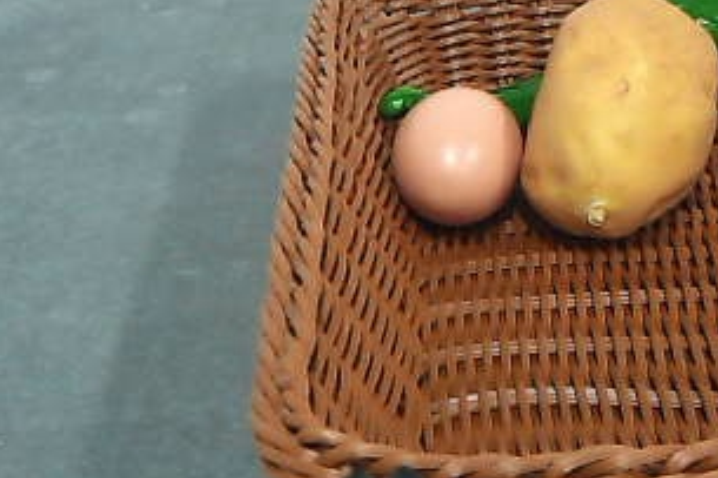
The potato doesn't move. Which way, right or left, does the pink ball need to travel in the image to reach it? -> right
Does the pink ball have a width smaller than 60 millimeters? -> yep
